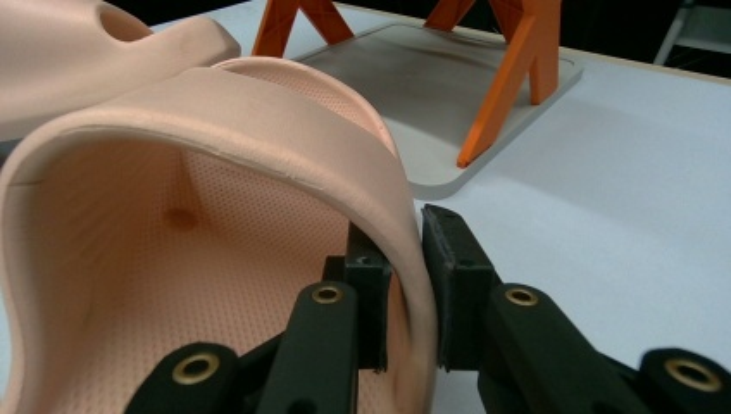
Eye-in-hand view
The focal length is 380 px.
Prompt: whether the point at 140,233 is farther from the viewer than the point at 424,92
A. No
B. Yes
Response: A. No

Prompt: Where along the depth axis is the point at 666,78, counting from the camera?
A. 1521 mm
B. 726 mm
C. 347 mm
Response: C. 347 mm

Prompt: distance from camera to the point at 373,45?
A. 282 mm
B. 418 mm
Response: B. 418 mm

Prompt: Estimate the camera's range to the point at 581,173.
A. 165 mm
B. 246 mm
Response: B. 246 mm

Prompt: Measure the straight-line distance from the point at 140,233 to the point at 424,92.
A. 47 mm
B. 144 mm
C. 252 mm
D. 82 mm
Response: C. 252 mm

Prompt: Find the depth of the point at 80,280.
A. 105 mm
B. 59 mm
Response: A. 105 mm

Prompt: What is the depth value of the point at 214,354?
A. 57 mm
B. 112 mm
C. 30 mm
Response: A. 57 mm

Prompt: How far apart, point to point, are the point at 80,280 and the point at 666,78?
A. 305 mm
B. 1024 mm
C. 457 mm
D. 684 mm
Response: C. 457 mm

